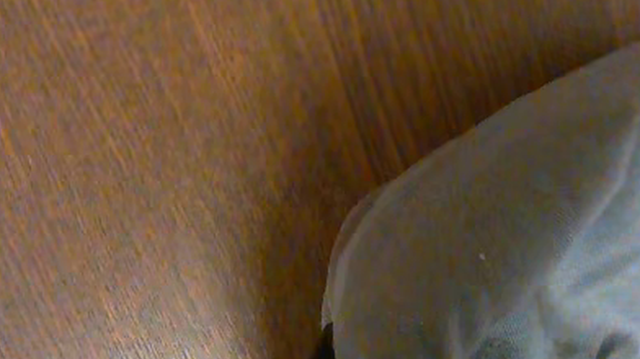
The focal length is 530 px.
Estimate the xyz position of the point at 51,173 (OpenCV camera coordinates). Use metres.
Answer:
(-0.074, -0.002, 0.154)

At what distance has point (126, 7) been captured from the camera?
0.149 meters

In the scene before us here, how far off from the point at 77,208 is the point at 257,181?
51mm

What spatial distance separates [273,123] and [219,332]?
0.226 feet

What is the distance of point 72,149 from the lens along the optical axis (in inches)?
6.06

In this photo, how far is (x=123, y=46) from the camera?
151 mm

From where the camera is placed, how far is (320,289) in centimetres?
17.7

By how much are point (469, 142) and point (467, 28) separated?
0.124 ft

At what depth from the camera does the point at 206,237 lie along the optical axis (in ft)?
0.547

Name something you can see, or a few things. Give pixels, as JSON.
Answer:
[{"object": "grey cloth", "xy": [632, 227]}]

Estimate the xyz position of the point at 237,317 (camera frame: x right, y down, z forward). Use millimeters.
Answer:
(-26, 44, 174)

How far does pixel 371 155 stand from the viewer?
0.562 feet

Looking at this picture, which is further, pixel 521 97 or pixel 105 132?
pixel 521 97

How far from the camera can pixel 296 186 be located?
169 mm

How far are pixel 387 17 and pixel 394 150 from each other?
0.140ft

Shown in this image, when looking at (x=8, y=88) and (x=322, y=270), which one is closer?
(x=8, y=88)

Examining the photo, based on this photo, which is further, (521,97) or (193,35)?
(521,97)

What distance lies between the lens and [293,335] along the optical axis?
7.04 inches
